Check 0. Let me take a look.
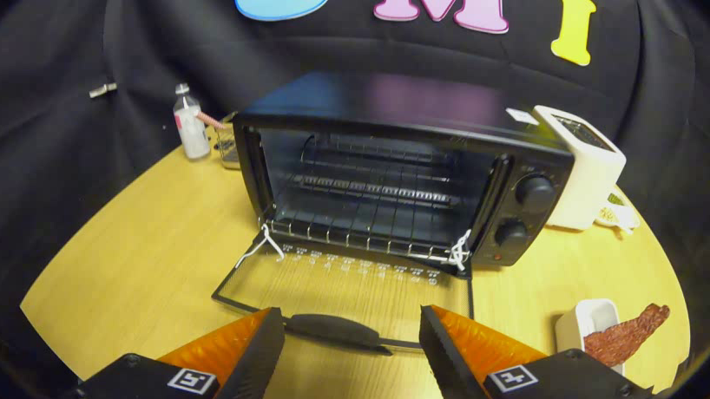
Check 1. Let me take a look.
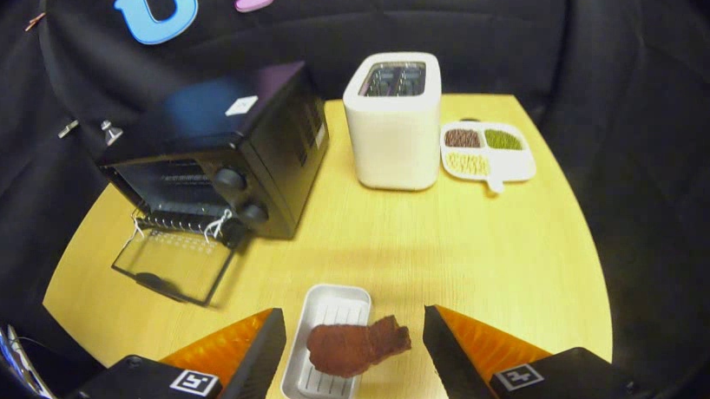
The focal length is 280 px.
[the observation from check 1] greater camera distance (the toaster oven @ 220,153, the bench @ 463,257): the bench
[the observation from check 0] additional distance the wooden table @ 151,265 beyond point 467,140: 10.8 cm
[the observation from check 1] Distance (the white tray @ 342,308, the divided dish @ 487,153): 33.8 cm
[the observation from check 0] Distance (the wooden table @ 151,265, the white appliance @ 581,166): 64.4 cm
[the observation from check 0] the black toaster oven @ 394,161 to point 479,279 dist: 24.1 cm
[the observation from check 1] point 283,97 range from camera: 33.1 cm
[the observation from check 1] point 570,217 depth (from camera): 32.0 cm
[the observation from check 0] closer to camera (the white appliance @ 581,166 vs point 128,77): the white appliance @ 581,166
